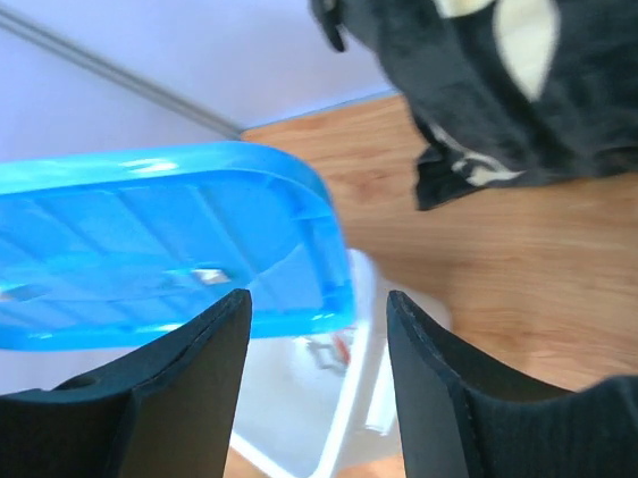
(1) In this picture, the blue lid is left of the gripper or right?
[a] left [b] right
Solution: [a]
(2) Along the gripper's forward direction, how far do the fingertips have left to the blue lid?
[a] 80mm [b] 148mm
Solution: [a]
